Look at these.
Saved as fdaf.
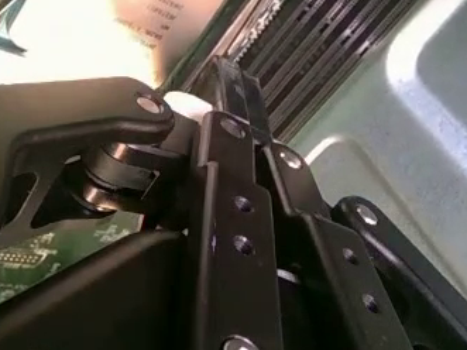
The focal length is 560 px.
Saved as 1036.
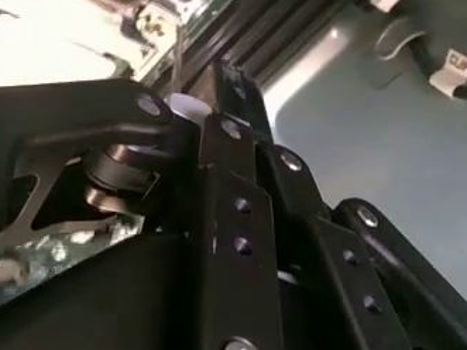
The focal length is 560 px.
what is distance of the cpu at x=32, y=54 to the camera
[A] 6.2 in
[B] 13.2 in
A
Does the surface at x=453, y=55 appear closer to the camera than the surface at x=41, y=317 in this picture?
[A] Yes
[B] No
B
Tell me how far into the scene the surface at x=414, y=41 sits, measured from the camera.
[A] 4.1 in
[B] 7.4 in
B
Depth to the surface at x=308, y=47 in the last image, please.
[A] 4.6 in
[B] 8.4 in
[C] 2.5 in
B
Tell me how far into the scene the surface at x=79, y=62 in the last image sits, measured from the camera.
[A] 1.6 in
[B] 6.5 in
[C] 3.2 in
B
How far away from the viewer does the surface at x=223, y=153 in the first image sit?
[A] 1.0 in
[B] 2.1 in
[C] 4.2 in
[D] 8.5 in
C
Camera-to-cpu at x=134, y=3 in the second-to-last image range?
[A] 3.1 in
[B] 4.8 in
B
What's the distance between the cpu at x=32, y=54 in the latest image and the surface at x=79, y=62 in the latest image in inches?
0.6 in
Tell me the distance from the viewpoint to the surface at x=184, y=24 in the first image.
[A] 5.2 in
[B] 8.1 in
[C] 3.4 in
A
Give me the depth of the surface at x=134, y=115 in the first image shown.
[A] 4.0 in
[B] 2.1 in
A
